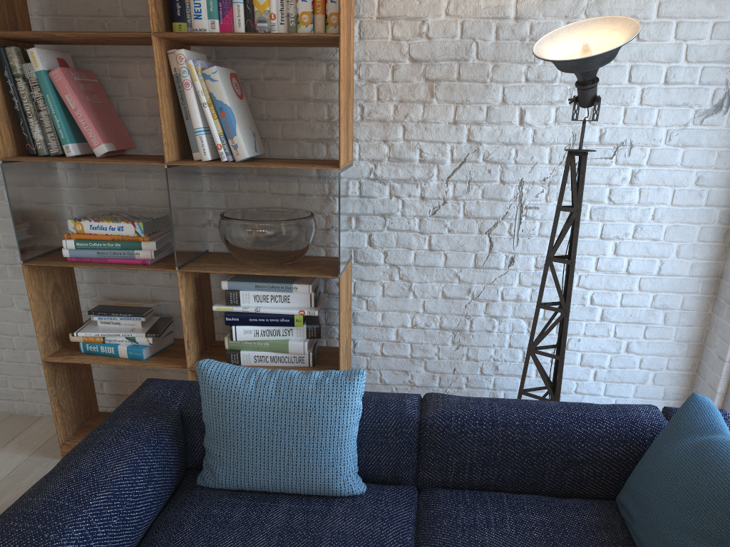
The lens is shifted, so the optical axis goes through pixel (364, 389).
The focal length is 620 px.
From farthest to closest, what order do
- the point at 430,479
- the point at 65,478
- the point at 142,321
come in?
the point at 142,321 > the point at 430,479 > the point at 65,478

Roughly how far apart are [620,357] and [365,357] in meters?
1.18

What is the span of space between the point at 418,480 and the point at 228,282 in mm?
1159

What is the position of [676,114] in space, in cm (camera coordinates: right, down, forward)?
(122, -108, 244)

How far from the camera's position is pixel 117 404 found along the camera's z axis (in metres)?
3.25

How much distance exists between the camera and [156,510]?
6.06 ft

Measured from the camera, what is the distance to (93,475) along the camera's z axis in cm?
163

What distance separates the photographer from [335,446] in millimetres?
1884

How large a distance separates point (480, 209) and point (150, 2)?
1451 mm

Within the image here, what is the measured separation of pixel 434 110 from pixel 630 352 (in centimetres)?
138

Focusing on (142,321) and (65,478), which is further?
(142,321)

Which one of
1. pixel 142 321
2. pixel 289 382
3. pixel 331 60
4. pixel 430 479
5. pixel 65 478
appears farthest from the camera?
pixel 142 321

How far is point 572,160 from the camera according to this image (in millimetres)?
2215

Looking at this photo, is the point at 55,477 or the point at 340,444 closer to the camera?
the point at 55,477

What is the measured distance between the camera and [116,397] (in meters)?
3.23

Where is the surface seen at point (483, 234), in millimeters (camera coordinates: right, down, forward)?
(516, -673, 2704)

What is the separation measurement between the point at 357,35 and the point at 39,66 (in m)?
1.20

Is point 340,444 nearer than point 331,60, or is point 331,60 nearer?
point 340,444

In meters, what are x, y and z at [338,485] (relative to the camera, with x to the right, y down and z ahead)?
(-0.08, 0.30, 1.91)

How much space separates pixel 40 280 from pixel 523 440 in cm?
211

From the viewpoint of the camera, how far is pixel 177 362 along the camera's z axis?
2700 mm

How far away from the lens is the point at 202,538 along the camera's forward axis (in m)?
1.74

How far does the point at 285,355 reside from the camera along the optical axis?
266 centimetres
